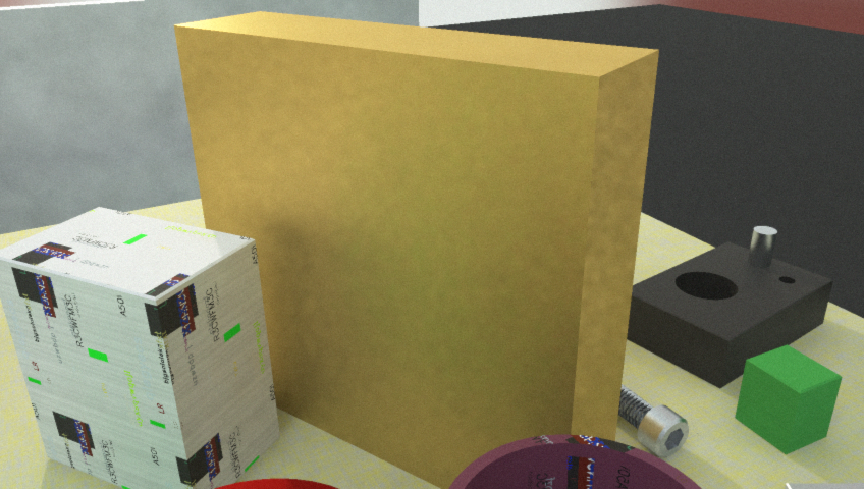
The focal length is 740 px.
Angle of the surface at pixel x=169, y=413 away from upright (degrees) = 0
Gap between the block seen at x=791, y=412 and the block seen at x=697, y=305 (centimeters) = 1.9
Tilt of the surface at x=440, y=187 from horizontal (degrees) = 90
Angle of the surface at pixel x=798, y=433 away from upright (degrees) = 0
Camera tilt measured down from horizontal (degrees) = 25
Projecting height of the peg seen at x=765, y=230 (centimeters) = 1.9
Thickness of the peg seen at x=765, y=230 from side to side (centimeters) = 1.2
